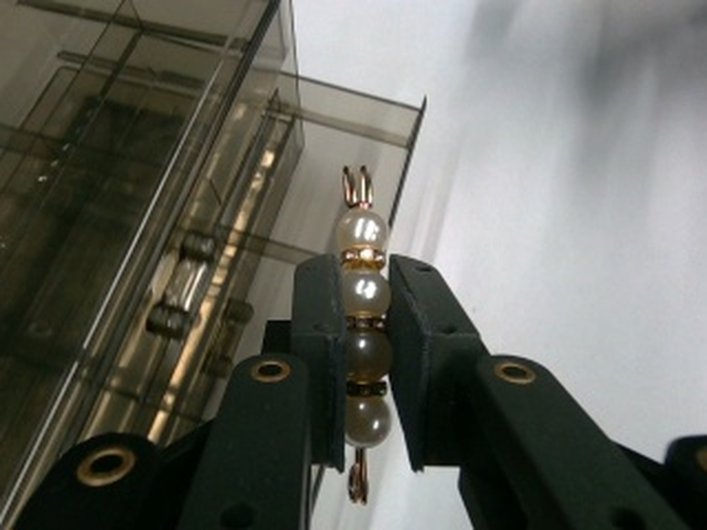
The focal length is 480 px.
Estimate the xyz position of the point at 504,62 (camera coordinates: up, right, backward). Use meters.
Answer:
(0.125, 0.093, -0.303)

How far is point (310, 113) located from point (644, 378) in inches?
7.93

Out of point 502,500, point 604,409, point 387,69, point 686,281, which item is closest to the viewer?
point 502,500

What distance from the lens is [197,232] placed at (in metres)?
0.150

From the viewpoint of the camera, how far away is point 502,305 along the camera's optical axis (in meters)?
0.245

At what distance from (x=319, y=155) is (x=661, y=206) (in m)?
0.189

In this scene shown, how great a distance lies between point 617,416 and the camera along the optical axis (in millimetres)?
228

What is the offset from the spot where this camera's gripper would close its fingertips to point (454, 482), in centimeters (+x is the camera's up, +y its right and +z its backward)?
(-8.8, 4.2, -10.0)

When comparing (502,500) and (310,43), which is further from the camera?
(310,43)

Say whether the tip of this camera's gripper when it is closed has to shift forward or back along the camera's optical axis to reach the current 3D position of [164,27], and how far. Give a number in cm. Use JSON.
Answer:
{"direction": "forward", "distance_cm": 8.8}

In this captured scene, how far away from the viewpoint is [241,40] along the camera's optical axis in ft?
0.546

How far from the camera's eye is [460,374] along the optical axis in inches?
3.03

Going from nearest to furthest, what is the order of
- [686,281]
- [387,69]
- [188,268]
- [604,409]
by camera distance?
[188,268], [604,409], [686,281], [387,69]

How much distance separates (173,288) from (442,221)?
0.159 metres

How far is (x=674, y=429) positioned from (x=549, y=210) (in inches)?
4.67

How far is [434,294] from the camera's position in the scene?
89 mm

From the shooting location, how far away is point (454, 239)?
0.257 meters

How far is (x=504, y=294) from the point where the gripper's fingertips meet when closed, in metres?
0.153

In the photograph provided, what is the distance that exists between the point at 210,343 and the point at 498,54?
24.7cm

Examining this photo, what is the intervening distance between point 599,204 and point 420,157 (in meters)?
0.100

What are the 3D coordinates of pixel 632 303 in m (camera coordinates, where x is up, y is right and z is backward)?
(-0.019, 0.139, -0.249)

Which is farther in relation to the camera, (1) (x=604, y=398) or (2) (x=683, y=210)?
(2) (x=683, y=210)

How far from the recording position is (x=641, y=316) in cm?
24.7

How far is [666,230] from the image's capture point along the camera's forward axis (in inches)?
10.45

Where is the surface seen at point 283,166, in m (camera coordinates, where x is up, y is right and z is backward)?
(0.051, -0.037, -0.248)

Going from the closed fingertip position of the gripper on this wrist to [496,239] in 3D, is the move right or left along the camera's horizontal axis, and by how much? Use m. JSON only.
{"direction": "right", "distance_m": 0.073}

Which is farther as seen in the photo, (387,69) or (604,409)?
(387,69)
